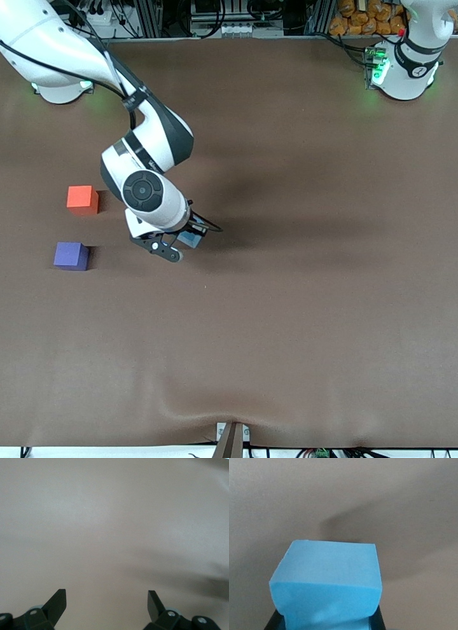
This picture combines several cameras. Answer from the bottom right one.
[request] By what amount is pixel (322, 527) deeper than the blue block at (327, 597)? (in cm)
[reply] 8.6 centimetres.
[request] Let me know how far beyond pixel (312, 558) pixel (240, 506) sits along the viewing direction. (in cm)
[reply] 5.7 centimetres.
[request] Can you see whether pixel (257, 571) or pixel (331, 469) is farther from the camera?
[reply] Pixel (257, 571).
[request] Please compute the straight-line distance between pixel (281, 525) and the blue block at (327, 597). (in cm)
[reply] 10.7 centimetres.
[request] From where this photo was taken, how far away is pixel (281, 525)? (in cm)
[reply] 22.4 centimetres.
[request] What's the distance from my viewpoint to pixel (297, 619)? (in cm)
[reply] 14.7 centimetres.
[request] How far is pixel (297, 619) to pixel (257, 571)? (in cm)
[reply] 11.2 centimetres.
